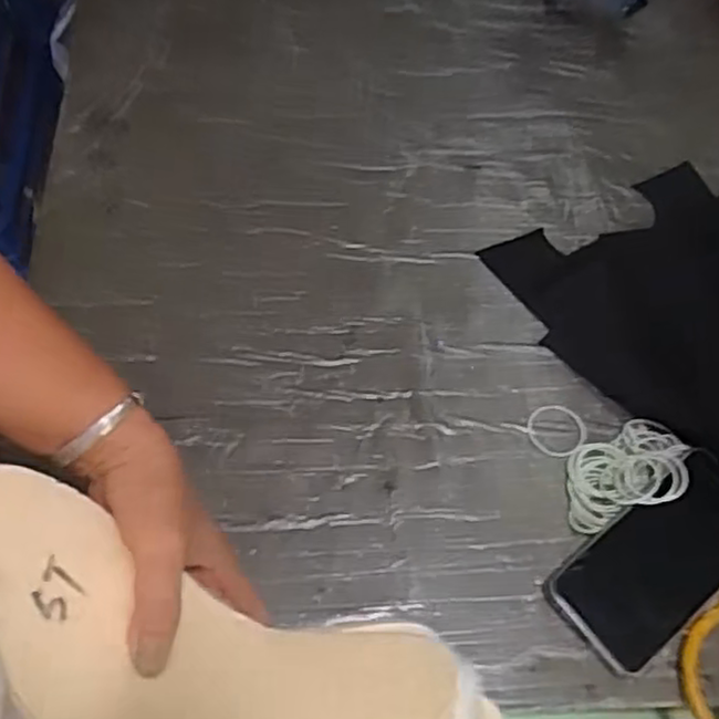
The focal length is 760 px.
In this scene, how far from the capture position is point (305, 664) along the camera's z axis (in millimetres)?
346

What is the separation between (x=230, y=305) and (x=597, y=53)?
1.477ft

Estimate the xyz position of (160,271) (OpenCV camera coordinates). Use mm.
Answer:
(-163, -73, 613)

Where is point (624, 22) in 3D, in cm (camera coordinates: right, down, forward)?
(26.3, -33.6, 74.3)

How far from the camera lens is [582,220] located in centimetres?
65.9

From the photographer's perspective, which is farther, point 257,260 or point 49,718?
point 257,260

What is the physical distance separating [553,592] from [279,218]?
1.187 feet

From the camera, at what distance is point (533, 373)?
596 mm

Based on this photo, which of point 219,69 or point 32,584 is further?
point 219,69

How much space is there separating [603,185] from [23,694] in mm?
582

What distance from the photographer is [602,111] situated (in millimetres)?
711

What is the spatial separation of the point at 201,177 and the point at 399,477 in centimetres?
31.8

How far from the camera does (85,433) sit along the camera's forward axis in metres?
0.40

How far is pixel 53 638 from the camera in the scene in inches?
13.20

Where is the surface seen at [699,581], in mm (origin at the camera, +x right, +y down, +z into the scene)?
(224, 145, 514)

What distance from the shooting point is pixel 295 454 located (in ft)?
1.83

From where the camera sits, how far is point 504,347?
1.985 ft

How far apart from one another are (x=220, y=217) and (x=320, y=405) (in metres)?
0.19

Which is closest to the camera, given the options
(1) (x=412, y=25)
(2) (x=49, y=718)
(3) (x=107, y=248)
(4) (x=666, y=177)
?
(2) (x=49, y=718)

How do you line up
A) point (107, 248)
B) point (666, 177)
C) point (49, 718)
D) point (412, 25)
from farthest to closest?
point (412, 25), point (666, 177), point (107, 248), point (49, 718)

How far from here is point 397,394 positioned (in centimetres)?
58.2

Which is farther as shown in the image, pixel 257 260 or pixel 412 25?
pixel 412 25

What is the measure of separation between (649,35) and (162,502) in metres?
0.67
